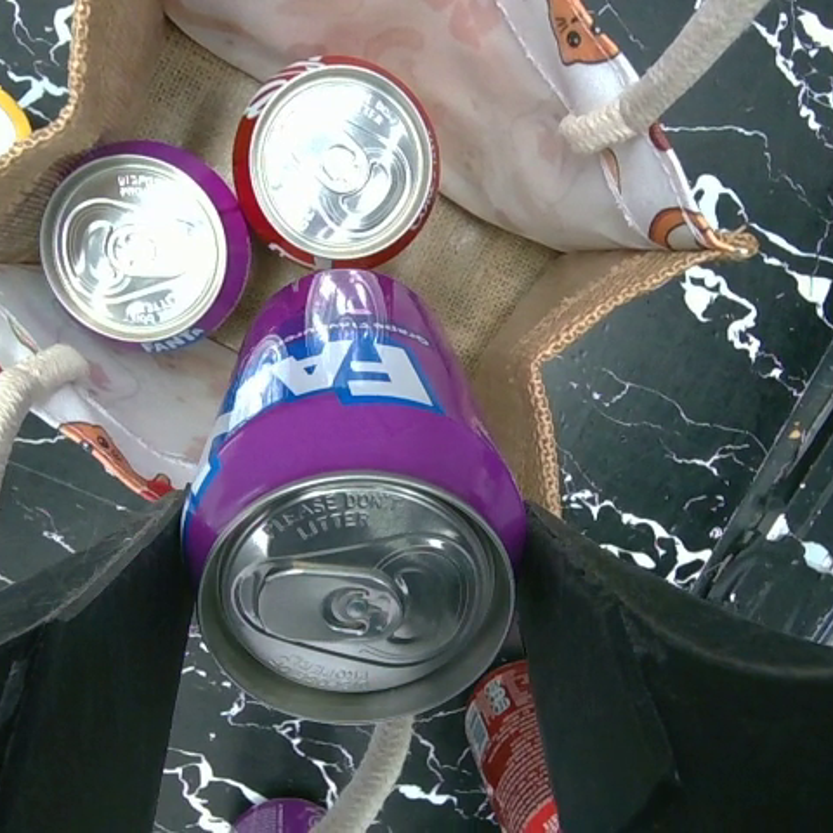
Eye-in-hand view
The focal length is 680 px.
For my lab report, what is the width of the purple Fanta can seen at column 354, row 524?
58 millimeters

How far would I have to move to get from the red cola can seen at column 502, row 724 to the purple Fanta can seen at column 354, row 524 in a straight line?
263 millimeters

